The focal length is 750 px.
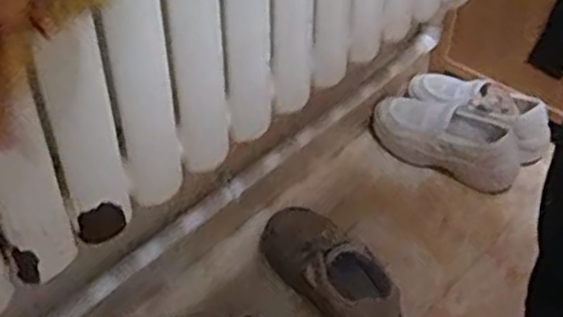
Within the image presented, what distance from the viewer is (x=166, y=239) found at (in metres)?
0.940

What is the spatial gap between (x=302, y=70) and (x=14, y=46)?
15.51 inches

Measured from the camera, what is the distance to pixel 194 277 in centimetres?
103.3

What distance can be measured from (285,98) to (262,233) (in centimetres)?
28.8

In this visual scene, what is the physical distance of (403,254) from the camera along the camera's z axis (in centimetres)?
107.0

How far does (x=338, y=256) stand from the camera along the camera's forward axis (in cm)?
93.1

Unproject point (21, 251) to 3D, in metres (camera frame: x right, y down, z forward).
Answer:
(-0.231, 0.083, 0.668)

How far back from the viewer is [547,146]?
1.159 meters

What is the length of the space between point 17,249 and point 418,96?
762mm

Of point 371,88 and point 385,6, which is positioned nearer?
point 385,6

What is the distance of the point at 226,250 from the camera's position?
1.068 metres

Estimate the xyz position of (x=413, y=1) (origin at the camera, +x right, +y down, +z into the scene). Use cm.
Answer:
(16.9, -20.0, 96.9)

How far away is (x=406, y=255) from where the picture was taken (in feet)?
3.505

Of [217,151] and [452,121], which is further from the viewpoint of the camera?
[452,121]

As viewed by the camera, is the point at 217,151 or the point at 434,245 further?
the point at 434,245

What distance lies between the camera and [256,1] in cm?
77.0

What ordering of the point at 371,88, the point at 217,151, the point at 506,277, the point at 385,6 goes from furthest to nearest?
the point at 371,88 → the point at 506,277 → the point at 385,6 → the point at 217,151

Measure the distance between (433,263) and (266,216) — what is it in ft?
0.822

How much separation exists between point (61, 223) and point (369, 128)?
0.669 m

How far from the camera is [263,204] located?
44.43 inches

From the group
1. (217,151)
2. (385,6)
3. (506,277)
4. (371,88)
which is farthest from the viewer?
(371,88)

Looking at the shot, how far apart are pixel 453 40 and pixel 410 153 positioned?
0.673 ft

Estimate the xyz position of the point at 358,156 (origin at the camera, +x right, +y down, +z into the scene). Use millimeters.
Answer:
(125, -3, 1216)
